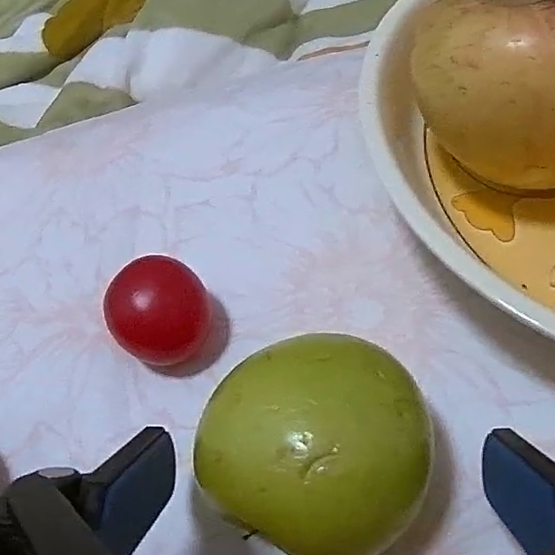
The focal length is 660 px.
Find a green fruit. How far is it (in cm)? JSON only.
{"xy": [316, 456], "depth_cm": 11.6}
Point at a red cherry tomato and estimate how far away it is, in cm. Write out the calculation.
Location: (157, 311)
Edge pixels: (125, 352), (199, 278)
Span in the image = √((199 − 125)² + (352 − 278)²) = 105 px
Actual span ≈ 3.0 cm
Distance from the camera = focal length × actual span ÷ span in the image = 660 × 3.0 ÷ 105 = 18.9 cm
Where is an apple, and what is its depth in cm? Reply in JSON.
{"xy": [528, 77], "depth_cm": 15.8}
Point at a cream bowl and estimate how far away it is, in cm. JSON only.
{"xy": [386, 130], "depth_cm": 19.2}
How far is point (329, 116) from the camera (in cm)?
24.0
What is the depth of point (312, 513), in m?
0.12
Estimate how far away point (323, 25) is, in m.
0.57
